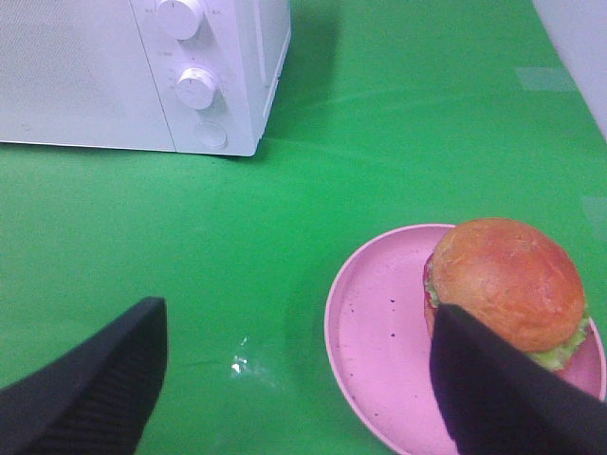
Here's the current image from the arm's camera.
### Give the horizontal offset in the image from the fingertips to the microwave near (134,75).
15.9 cm to the left

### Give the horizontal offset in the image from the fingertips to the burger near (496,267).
12.7 cm to the right

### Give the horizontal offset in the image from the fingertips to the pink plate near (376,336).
6.3 cm to the right

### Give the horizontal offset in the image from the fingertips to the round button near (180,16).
9.6 cm to the left

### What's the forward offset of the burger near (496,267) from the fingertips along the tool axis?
17.0 cm

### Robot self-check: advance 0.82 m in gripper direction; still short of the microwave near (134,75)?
No

